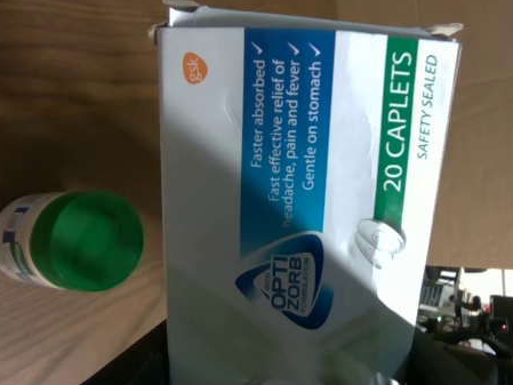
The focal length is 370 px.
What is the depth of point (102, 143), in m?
0.33
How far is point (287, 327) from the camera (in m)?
0.07
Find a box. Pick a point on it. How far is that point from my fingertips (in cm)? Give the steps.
Where the fingertips would meet: at (277, 332), depth ≈ 9.5 cm
Box: at (305, 107), depth ≈ 6.6 cm
Ahead = object depth - fingertip depth = 6.6 - 9.5 = -2.9 cm
Right of the fingertips ≈ 0.5 cm
Down from the fingertips ≈ -5.0 cm
Total distance = sqrt(ahead^2 + right^2 + down^2) = sqrt((-2.9)^2 + 0.5^2 + (-5.0)^2) = 5.8 cm
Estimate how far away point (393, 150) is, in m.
0.07
